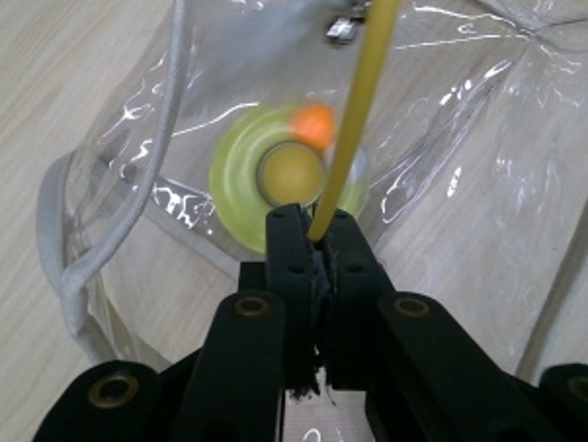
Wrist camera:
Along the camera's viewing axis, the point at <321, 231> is 11 cm out.
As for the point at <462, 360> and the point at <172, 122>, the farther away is the point at <172, 122>.
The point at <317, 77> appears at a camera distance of 29 cm.
